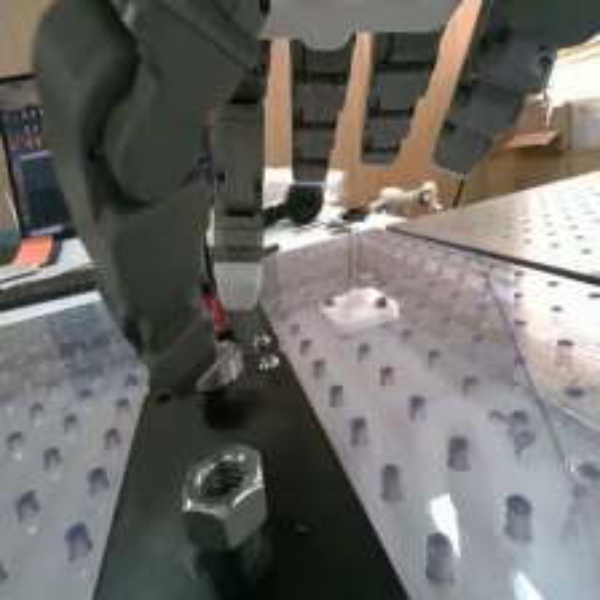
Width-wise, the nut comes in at 1.9 centimetres.
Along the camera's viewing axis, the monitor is 93.7 centimetres out.
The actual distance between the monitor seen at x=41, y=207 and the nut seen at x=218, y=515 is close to 110.2 centimetres.
